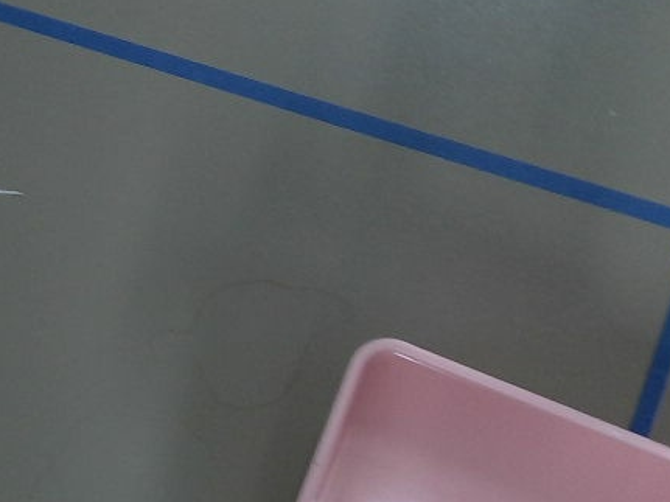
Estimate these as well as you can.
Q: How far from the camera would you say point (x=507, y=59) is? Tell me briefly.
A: Around 37.8 cm.
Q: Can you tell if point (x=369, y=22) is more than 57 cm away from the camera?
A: no
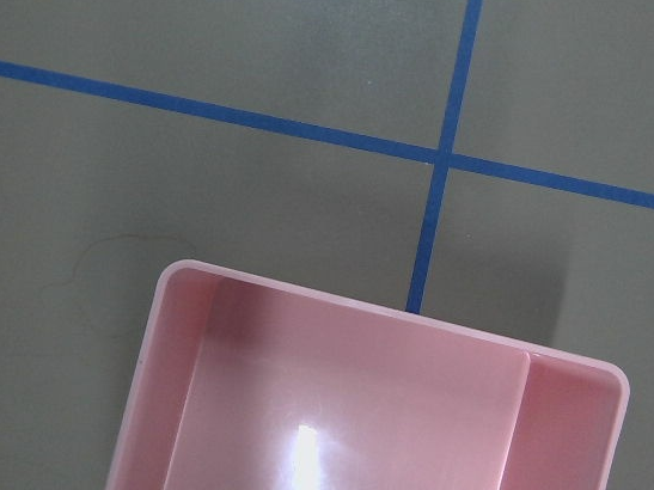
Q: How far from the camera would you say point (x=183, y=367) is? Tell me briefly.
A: Around 35.4 cm.
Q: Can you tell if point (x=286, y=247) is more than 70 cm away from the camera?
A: no
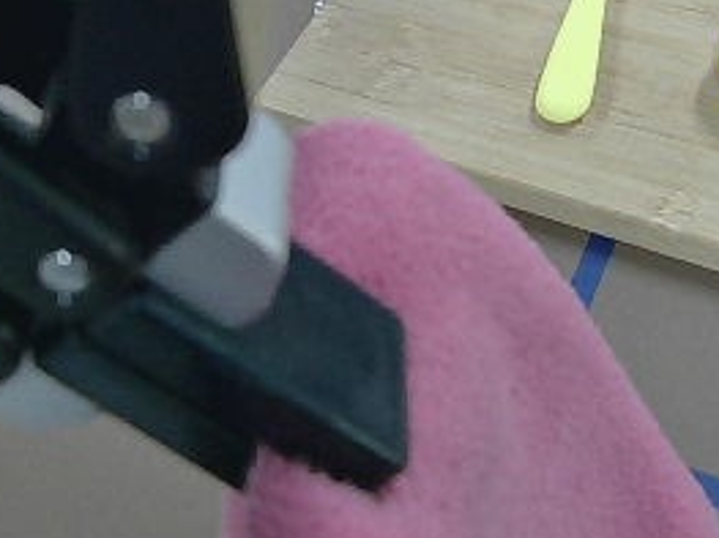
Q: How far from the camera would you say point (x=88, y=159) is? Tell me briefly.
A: Around 12.0 cm.
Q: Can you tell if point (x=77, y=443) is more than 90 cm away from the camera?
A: no
